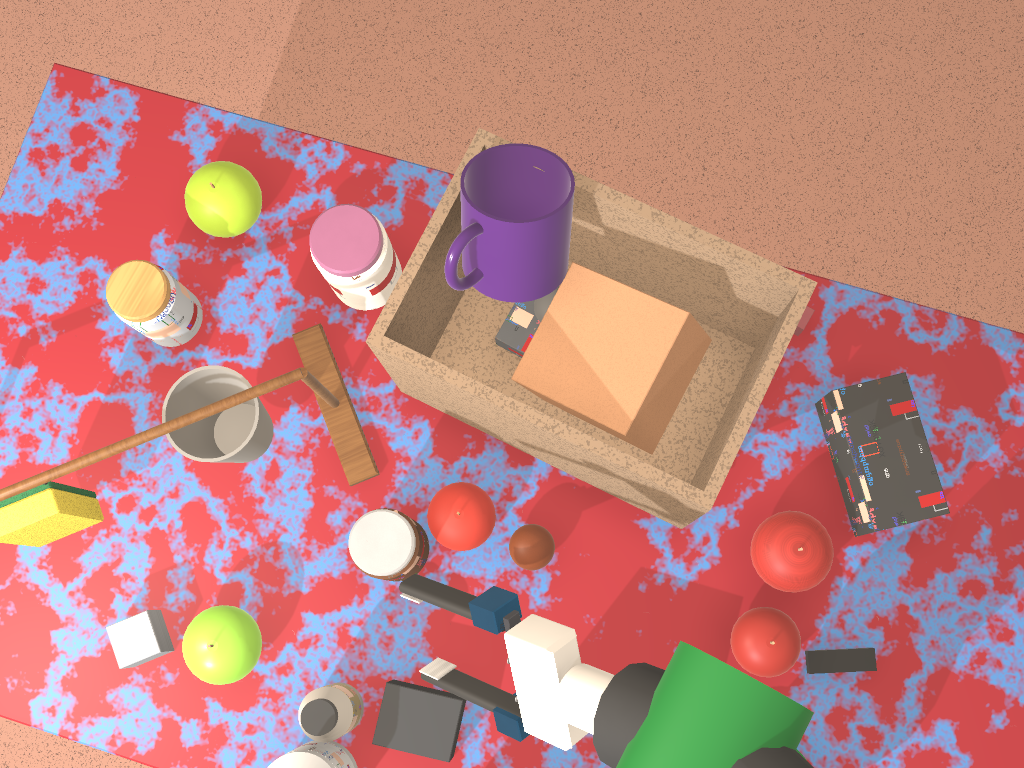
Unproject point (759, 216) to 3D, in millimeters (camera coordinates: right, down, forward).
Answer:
(389, -264, 1878)

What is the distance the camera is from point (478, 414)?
104.2cm

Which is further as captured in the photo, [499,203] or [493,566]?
[493,566]

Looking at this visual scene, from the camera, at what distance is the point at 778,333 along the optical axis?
936 mm

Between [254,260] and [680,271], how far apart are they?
0.433 meters

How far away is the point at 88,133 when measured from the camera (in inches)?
48.26

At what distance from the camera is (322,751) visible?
3.391ft

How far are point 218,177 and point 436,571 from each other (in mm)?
429

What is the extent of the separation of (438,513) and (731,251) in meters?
0.356

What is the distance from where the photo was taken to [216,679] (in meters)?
1.068

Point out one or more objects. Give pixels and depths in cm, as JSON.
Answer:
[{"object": "block", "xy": [840, 660], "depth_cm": 108.8}]

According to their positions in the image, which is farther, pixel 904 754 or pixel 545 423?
pixel 904 754

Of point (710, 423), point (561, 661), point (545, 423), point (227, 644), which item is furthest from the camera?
point (710, 423)

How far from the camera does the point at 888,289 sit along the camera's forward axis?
184.8 cm

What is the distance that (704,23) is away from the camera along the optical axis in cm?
194.2

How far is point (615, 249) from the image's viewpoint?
3.518ft

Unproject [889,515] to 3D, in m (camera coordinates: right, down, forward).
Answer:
(0.332, 0.116, 1.051)

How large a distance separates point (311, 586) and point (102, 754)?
0.834m
